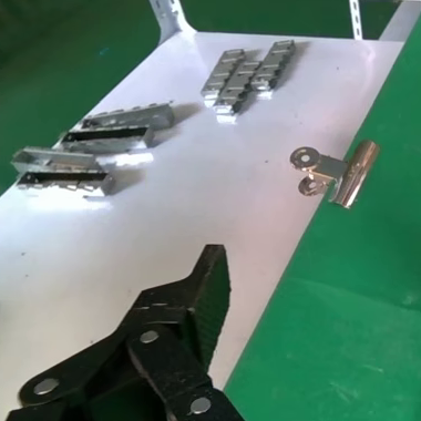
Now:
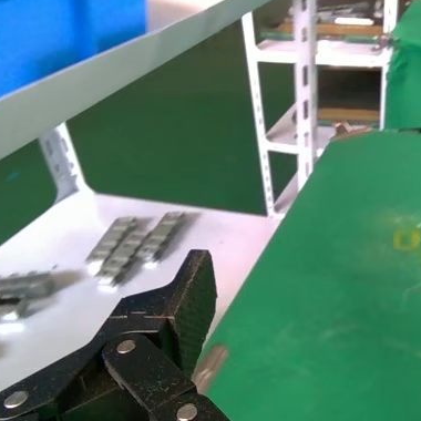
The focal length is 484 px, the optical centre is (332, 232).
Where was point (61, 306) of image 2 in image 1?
[184, 137]
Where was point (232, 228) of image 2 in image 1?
[346, 54]
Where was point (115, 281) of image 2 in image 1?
[233, 111]
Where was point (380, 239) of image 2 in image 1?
out of view
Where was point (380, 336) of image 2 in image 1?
out of view
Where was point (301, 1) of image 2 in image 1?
out of view
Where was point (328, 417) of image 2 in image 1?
out of view
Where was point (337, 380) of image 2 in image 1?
out of view
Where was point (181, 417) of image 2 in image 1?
on the gripper
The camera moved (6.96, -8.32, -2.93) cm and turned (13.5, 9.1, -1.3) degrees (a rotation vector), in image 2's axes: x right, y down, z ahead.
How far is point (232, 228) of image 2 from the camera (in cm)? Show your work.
Same point in image 1: (346, 54)
Lens distortion: small
With the camera's turn undone = (346, 54) rotated by (-13.5, -9.1, 1.3) degrees = (272, 174)
Parallax in y = 174 − 228 = -54 px
Pixels from centre = 174 − 232 = -58 px
Depth = (focal length × move down − pixels from centre × move ahead) ÷ parallax = (484 × (-8.32) − (-58) × (-2.93)) ÷ (-54) = (-4026.88 − 169.94) ÷ (-54) = -4196.82 ÷ (-54) = 77.7 cm
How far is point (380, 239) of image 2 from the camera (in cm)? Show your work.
Same point in image 1: out of view, so can't triangulate
Depth ≈ 56.2 cm
